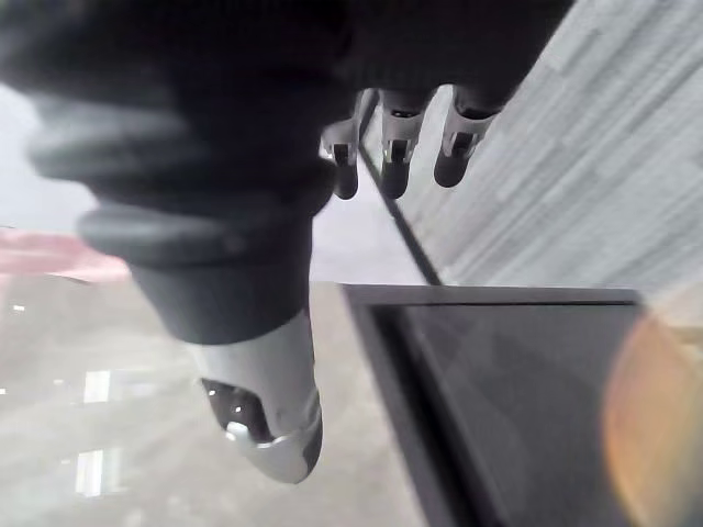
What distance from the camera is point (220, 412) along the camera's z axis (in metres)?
0.07

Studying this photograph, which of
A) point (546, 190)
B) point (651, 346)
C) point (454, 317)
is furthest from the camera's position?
point (546, 190)

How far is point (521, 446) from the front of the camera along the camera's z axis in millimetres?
189

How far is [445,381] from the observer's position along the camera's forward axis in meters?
0.20

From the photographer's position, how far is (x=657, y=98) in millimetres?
581

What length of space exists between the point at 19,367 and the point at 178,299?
0.14 m

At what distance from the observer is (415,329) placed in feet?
0.73

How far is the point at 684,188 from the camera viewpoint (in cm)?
55.3

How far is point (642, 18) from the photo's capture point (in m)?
0.59

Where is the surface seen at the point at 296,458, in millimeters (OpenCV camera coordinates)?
(-11, 46, 84)

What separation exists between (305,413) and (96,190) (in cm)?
6.4

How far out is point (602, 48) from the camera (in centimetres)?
65.7

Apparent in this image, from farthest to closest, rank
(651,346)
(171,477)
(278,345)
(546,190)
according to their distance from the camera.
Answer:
1. (546,190)
2. (651,346)
3. (171,477)
4. (278,345)

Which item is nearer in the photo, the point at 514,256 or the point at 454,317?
the point at 454,317

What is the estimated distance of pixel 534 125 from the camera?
0.80m

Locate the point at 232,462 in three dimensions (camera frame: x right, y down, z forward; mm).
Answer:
(-45, 77, 136)

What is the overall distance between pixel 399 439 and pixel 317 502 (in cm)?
5.1

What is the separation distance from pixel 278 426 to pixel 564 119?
3.023ft

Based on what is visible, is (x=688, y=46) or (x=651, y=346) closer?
(x=651, y=346)

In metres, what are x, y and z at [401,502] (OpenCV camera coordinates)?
(0.027, 0.102, 0.148)

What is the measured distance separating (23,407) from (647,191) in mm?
865

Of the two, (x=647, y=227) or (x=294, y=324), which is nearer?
(x=294, y=324)

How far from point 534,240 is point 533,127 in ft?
0.90
